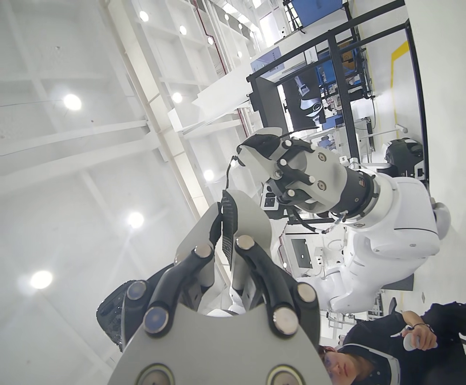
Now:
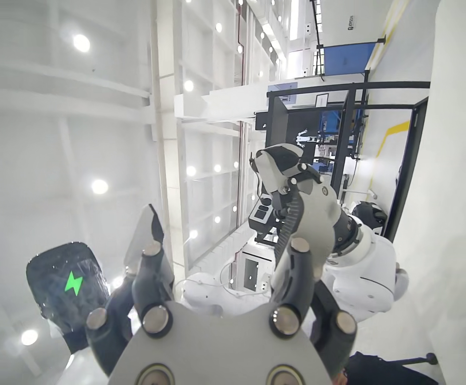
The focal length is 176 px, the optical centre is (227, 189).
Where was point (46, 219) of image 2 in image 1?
[104, 263]
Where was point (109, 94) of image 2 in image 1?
[113, 136]
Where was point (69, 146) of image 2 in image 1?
[99, 194]
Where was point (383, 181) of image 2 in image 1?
[407, 110]
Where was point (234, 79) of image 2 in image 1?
[216, 71]
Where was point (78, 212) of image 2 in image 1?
[128, 247]
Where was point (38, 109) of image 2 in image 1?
[61, 174]
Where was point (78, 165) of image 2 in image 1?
[113, 207]
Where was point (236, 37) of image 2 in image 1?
[202, 31]
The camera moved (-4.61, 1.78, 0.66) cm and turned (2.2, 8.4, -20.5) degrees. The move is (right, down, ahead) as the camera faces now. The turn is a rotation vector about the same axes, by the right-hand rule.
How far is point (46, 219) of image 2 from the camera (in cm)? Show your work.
In image 1: (104, 263)
Lens distortion: too large to triangulate
Estimated depth ≈ 212.4 cm
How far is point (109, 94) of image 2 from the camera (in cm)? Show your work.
In image 1: (113, 136)
Lens distortion: too large to triangulate
Estimated depth ≈ 253.2 cm
